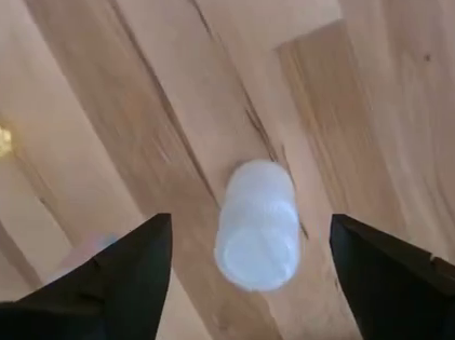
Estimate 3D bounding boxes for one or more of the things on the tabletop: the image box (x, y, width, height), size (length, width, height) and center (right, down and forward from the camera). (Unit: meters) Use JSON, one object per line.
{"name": "white bottle", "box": [214, 160, 85, 131], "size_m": [0.030, 0.030, 0.063], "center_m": [0.014, 0.019, 0.153]}

